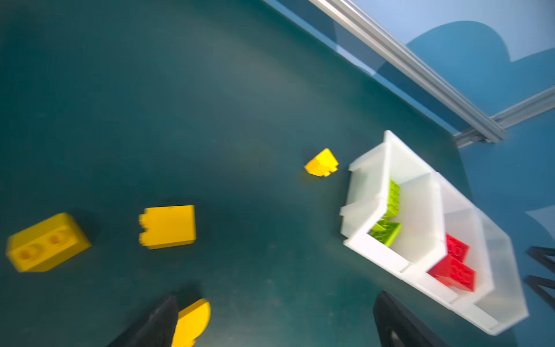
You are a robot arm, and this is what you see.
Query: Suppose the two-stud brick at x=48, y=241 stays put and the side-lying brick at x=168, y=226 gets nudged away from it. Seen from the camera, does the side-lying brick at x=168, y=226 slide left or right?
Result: Right.
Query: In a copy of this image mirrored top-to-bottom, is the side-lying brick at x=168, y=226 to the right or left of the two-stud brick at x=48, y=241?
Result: Right.
